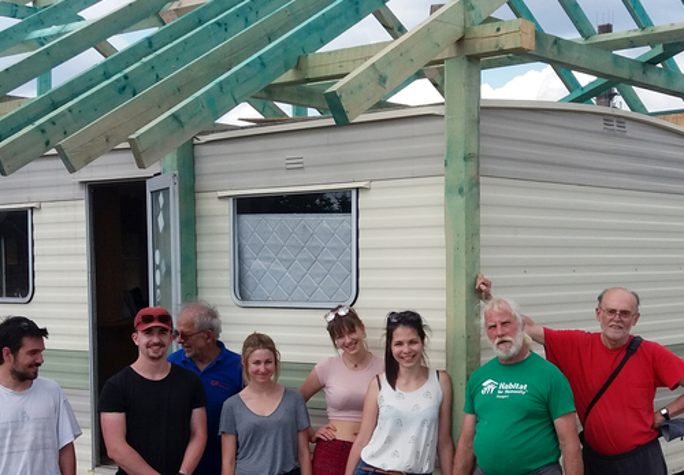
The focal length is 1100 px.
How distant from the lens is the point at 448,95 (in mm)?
5427

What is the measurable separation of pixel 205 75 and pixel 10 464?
6.59 ft

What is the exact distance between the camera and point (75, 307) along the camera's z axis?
24.4 ft

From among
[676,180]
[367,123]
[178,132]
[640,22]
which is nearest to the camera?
[178,132]

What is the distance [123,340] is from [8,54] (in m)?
2.63

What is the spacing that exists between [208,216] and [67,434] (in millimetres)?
1903

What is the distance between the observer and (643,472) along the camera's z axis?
17.0 ft

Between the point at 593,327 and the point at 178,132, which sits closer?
the point at 178,132

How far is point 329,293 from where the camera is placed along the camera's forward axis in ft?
19.9

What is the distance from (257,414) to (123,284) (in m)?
4.89

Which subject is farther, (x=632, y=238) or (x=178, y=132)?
(x=632, y=238)

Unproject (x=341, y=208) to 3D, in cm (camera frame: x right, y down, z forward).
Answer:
(0, -16, 604)

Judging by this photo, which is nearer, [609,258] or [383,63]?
[383,63]

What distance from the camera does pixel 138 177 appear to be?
690cm

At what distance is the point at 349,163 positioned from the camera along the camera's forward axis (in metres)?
5.96

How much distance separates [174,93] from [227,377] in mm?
1424

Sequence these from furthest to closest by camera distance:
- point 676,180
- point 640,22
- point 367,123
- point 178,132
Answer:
point 640,22, point 676,180, point 367,123, point 178,132

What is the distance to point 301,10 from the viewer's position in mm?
5879

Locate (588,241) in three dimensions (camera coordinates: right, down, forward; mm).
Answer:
(1415, 23, 6256)

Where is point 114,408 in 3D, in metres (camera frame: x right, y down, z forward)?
(-1.03, 0.78, 5.03)

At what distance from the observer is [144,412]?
16.6ft

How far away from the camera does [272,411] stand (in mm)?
5188

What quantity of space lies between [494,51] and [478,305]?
1232 millimetres
